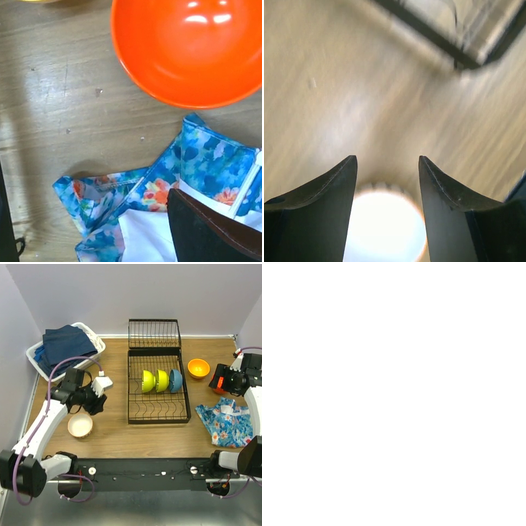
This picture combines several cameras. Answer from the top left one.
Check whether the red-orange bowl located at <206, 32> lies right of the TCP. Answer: Yes
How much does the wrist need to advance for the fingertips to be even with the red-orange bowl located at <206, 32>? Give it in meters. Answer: 0.137
